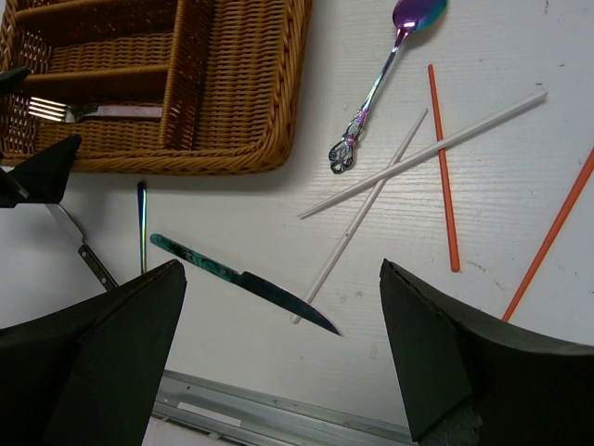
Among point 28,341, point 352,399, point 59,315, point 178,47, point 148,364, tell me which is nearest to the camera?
point 28,341

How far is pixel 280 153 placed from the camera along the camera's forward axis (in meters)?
0.349

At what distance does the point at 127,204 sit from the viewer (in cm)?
43.2

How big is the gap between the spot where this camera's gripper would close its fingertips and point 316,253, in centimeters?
20.1

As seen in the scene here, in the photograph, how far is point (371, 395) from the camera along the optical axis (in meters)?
0.318

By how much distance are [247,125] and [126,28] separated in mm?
218

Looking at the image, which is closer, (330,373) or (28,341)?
(28,341)

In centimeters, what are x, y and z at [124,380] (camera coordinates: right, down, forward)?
(-4.6, 4.1, 9.7)

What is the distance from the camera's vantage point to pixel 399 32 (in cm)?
33.1

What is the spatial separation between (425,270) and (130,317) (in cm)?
26.6

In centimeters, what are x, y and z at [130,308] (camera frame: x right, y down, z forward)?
(-4.6, 2.2, 10.0)

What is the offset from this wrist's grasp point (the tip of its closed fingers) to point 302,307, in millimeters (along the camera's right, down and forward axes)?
(11, 58, 195)

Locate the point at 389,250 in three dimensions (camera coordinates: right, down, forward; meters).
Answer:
(0.083, 0.020, 0.327)

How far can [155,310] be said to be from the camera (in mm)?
118

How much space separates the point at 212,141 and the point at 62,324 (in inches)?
13.37

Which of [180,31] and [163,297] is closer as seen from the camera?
[163,297]

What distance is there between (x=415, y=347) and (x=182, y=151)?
0.966ft

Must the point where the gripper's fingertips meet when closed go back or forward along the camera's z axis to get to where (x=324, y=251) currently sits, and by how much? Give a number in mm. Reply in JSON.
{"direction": "forward", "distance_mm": 197}

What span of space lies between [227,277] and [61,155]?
217mm

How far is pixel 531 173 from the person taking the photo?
0.295 metres

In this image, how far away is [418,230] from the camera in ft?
1.051

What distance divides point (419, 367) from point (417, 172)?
252 mm

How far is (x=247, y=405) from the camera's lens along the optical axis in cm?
35.8

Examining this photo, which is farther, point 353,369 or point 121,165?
point 121,165

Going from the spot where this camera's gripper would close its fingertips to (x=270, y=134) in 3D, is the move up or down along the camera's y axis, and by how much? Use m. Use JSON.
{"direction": "up", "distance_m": 0.096}

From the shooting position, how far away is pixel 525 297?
28.7 centimetres

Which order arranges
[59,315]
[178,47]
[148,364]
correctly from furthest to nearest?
[178,47] > [148,364] > [59,315]
